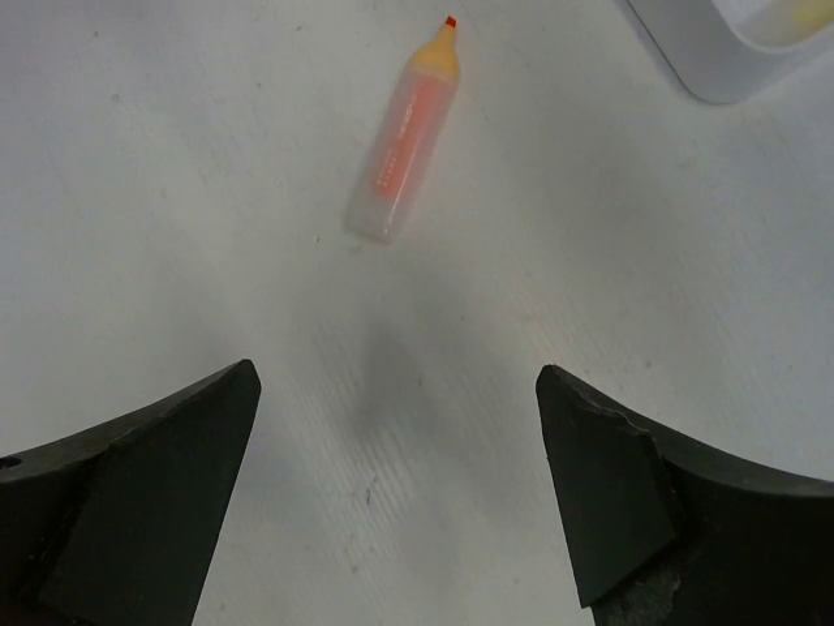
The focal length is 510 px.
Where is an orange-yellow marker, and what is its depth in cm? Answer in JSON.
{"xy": [400, 153], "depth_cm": 22.2}
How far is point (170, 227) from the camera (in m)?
0.244
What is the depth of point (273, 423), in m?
0.237
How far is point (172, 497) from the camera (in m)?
0.101
